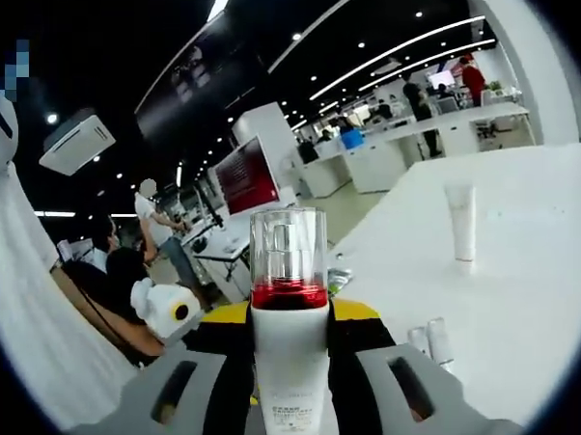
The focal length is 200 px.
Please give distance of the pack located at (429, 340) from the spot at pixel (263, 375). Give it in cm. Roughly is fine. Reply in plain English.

Just about 25 centimeters.

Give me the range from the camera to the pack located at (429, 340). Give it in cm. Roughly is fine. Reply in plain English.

It's 20 centimeters away.

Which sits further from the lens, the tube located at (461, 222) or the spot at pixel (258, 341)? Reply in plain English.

The farther one is the tube located at (461, 222).

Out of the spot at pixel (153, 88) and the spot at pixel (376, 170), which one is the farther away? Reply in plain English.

The spot at pixel (376, 170) is farther.

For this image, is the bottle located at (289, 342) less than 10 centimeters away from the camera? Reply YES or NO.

YES.

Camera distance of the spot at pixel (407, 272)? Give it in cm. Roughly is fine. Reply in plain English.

The camera is 38 centimeters from the spot at pixel (407, 272).

